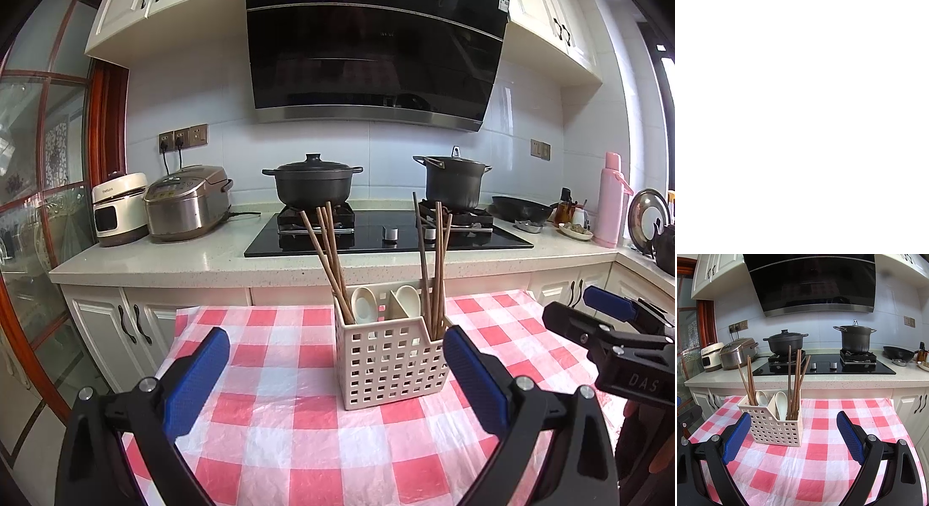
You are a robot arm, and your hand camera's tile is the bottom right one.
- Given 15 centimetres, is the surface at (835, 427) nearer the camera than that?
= No.
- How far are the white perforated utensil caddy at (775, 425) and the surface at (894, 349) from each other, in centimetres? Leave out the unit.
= 106.0
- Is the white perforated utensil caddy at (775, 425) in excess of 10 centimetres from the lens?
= Yes.
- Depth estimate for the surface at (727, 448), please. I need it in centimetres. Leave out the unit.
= 6.2
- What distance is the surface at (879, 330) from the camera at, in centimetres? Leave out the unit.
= 86.2
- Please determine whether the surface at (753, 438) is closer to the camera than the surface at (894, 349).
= Yes.
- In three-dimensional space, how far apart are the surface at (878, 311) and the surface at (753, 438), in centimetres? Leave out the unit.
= 125.2
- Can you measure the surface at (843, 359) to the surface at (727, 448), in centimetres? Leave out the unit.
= 72.4
